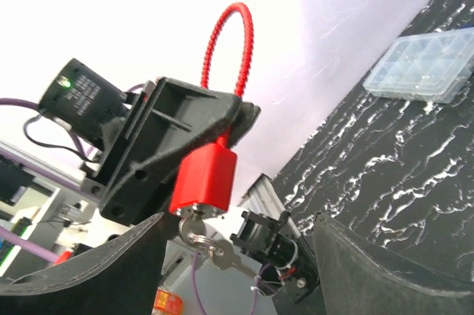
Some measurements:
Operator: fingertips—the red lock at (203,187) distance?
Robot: 19 millimeters
